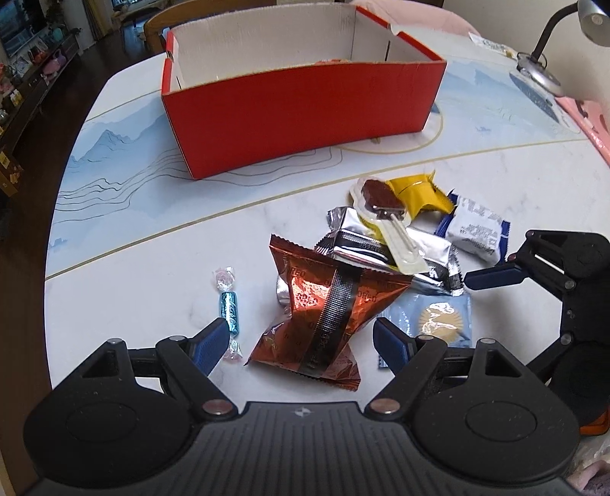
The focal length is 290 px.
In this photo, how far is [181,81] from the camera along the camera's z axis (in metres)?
0.29

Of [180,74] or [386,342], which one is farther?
[180,74]

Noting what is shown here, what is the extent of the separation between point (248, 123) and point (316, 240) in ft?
0.39

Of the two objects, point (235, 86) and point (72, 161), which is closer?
point (235, 86)

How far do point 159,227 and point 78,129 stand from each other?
84.83 inches

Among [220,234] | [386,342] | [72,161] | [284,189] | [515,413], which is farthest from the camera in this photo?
[72,161]

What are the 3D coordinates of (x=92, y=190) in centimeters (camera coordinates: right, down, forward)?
(-25.2, -7.6, 27.1)

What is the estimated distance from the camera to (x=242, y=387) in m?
0.19

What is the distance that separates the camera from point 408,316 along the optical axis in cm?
20.5

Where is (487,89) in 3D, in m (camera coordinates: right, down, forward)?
(0.363, -0.321, 0.398)

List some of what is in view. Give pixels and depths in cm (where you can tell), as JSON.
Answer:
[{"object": "desk lamp", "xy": [540, 75]}, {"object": "bench", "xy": [133, 275], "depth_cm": 22.6}, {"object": "red cardboard box", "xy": [305, 102], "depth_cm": 22.7}, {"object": "wooden chair", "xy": [160, 23]}, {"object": "copper foil packet", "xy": [327, 305], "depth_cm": 14.7}, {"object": "small blue twist-wrapped candy", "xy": [228, 305], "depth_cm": 20.8}]

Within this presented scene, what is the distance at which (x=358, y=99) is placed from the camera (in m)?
0.24

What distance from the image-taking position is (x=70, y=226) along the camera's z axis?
9.77 inches

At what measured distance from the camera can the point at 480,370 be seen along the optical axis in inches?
2.72

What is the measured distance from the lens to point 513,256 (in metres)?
0.17

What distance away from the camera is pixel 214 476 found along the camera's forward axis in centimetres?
3.8

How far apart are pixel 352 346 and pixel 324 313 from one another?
0.236ft

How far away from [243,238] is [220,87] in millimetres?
129
